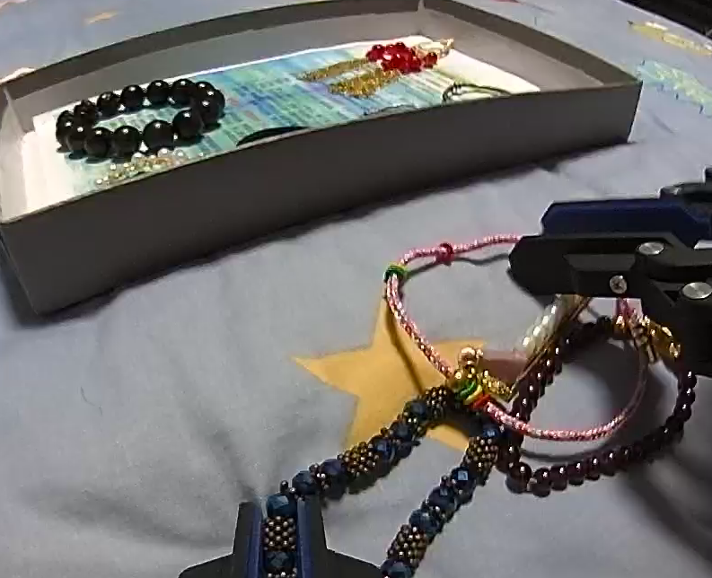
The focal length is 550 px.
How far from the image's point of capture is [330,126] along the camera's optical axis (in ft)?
0.561

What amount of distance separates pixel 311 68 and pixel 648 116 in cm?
21.4

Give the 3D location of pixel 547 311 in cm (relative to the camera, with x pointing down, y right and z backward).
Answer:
(0.5, 5.8, -16.0)

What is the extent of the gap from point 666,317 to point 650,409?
42 millimetres

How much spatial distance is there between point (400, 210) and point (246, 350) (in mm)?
81

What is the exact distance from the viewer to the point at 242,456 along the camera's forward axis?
117mm

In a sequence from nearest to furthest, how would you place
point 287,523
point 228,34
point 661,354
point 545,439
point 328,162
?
1. point 287,523
2. point 545,439
3. point 661,354
4. point 328,162
5. point 228,34

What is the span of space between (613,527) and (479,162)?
0.145 metres

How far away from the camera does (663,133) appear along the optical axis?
0.287 metres

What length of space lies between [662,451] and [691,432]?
15 mm

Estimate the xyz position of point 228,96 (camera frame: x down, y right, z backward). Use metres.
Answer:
(-0.108, -0.066, -0.287)

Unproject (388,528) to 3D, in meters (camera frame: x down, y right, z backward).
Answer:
(0.051, 0.008, -0.112)

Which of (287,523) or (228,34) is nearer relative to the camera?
(287,523)

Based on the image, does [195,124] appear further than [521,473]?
Yes

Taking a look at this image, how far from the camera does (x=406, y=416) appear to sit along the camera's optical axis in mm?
131

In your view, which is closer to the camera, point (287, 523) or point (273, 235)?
point (287, 523)

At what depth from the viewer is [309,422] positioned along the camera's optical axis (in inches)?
5.00

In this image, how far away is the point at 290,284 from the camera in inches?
6.35

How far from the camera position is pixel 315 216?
0.615 feet

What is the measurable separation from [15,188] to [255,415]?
163mm

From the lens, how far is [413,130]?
0.189m

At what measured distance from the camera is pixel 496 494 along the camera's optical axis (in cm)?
12.1

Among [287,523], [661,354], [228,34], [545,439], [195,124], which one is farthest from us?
[228,34]
